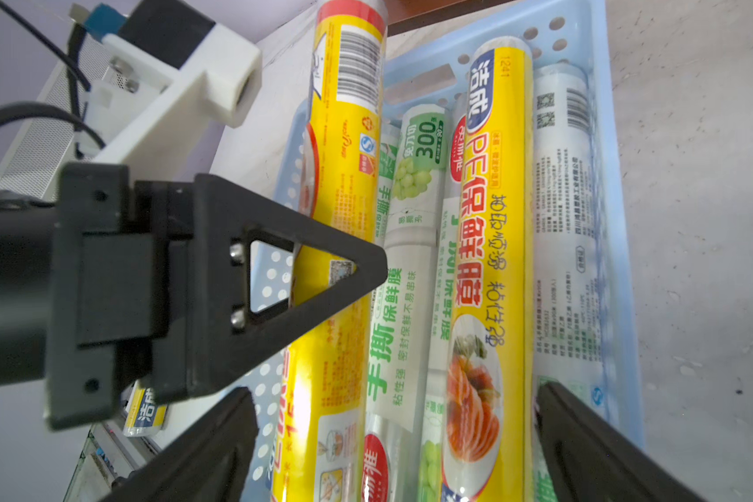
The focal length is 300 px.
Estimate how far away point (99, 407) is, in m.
0.08
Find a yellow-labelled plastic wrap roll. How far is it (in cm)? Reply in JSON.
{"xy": [485, 434], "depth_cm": 12.6}
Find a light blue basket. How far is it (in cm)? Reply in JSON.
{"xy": [573, 1], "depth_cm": 16.7}
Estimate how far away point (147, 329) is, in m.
0.09
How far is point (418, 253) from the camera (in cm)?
21.5
